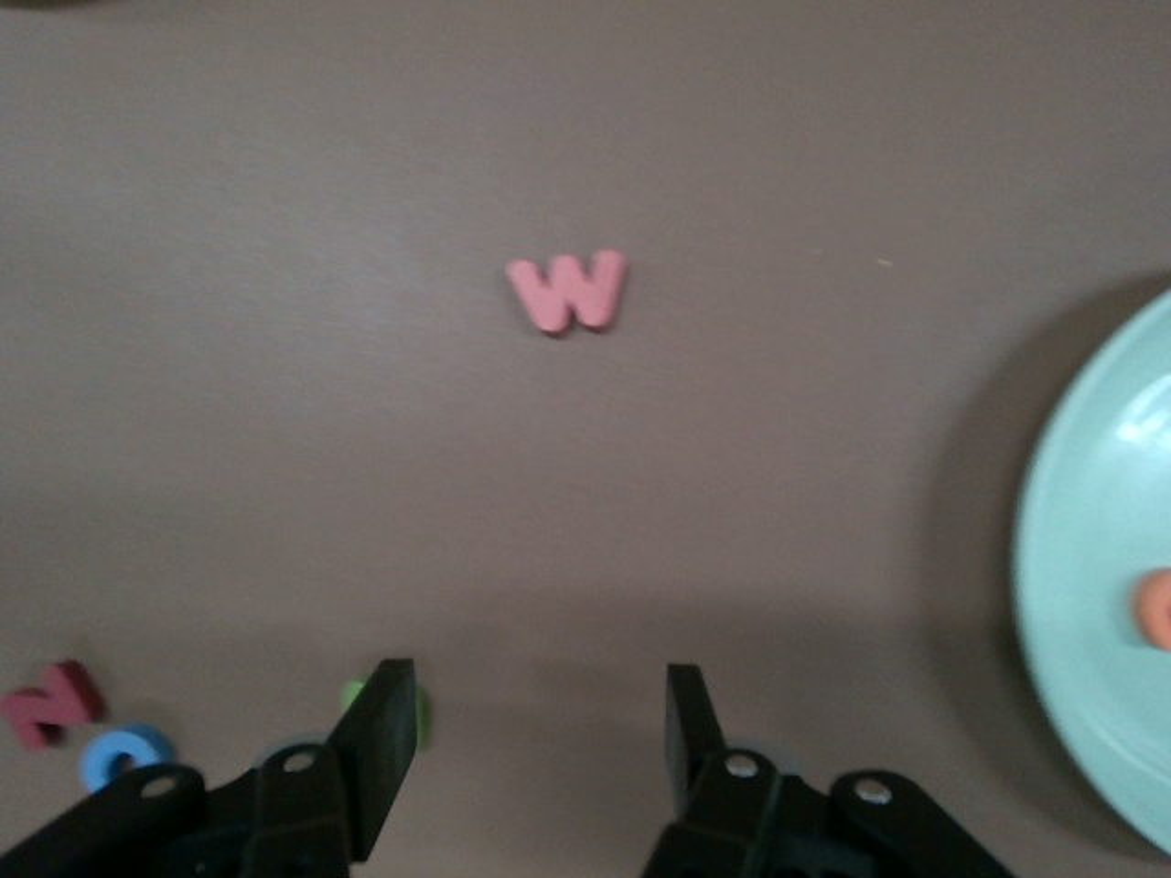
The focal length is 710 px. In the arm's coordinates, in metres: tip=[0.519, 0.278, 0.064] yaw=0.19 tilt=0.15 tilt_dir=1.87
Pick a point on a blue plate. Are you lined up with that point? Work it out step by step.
Blue plate: at (1095, 503)
Spot straight below the gripper: (558, 630)
Gap right in the image ≈ 0.171 m
Gap up in the image ≈ 0.040 m
Image right, in the arm's axes = (cos(yaw), sin(yaw)) = (cos(0.19), sin(0.19)) = (0.982, 0.189)
Image up, in the arm's axes = (-sin(yaw), cos(yaw)) = (-0.189, 0.982)
Move = gap right × image right + gap up × image up = 0.171 × (0.982, 0.189) + 0.040 × (-0.189, 0.982) = (0.160, 0.072) m
New position = tip + move = (0.519, 0.278) + (0.160, 0.072) = (0.679, 0.350) m
Length of the move = √(0.160² + 0.072²) = 0.175 m
Lined up (within 0.02 m)? 0.175 ≥ 0.02, so no
